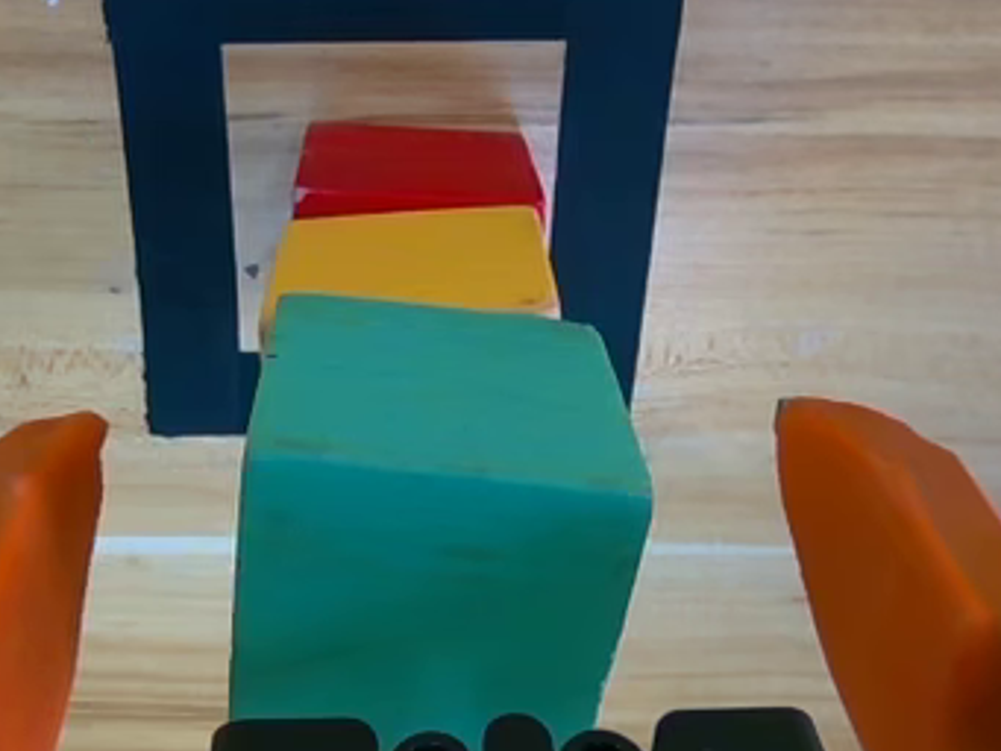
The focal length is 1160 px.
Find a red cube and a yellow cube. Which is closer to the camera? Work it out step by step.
Red cube: at (359, 171), depth: about 19.2 cm
Yellow cube: at (471, 259), depth: about 16.3 cm
Comparison: 16.3 < 19.2
Closer to the camera: yellow cube
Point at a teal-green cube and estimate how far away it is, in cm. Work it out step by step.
Position in the image: (444, 488)
Opposite edges: (242, 513), (640, 550)
Size in the image = sqrt((640 - 242)^2 + (550 - 513)^2) = 400 px
Physical size: about 3.9 cm
Depth = focal length * physical size / size in the image = 1160 * 3.9 / 400 = 11.3 cm
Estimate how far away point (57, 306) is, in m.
0.236
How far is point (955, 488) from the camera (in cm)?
11.3
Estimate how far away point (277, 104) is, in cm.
21.5
